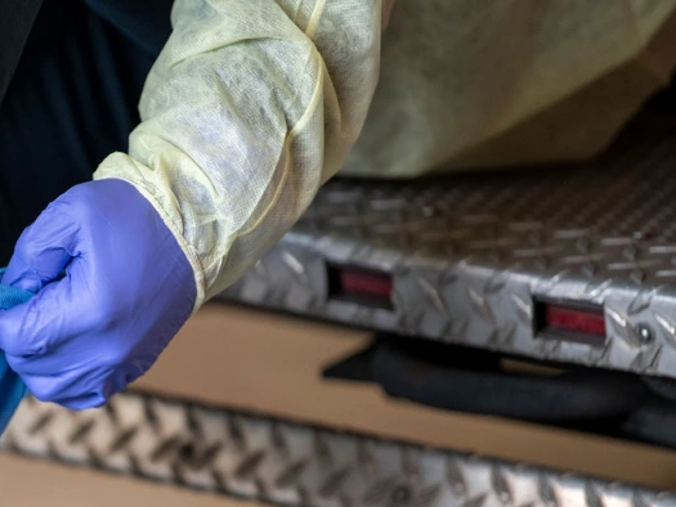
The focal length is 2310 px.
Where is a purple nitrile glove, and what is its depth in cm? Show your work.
Location: (94, 296)
Edges: (46, 402), (135, 187)
Size in pixels = √((135 − 46)² + (402 − 187)²) = 233 px
Real size ≈ 10.5 cm
Distance from the camera = focal length × real size / size in pixels = 2310 × 10.5 / 233 = 104.1 cm
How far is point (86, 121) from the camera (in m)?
1.223
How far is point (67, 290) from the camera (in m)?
1.041
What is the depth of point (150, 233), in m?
1.045
